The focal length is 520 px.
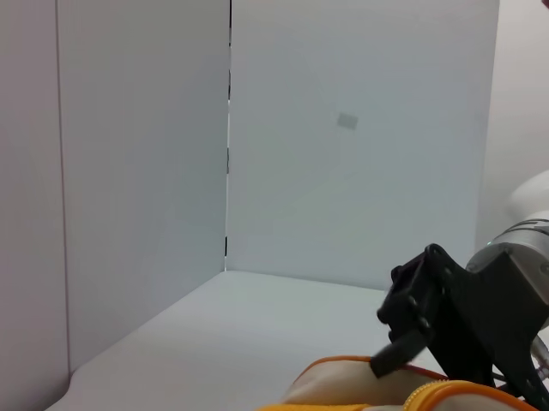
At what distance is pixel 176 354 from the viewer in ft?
1.967

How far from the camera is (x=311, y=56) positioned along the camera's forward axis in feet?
2.719

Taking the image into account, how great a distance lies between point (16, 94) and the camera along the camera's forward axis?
45.2cm

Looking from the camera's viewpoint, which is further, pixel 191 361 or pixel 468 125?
pixel 468 125

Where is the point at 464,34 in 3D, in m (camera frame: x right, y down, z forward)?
(0.281, -0.250, 0.759)

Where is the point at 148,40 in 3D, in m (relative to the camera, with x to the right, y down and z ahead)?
(-0.145, -0.203, 0.638)

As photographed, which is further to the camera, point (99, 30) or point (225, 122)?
point (225, 122)

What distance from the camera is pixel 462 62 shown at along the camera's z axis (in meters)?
0.765

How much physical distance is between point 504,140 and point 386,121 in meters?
0.784

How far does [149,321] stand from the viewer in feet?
2.263

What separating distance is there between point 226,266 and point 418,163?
14.53 inches

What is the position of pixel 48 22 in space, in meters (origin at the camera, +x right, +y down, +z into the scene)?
(-0.200, -0.169, 0.480)

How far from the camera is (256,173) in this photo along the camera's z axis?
883mm

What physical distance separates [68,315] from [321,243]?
0.442 metres

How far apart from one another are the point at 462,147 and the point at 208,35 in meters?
0.415

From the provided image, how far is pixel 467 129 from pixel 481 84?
0.218 ft

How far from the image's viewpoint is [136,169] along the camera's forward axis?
633 mm

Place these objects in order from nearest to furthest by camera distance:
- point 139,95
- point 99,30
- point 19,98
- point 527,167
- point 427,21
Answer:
point 19,98 < point 99,30 < point 139,95 < point 427,21 < point 527,167

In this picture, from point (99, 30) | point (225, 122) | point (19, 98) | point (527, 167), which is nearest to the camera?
point (19, 98)

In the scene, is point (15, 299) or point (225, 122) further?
point (225, 122)

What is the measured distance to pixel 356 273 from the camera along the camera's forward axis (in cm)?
85.5

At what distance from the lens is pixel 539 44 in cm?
140.0

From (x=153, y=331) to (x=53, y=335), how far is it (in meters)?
0.156
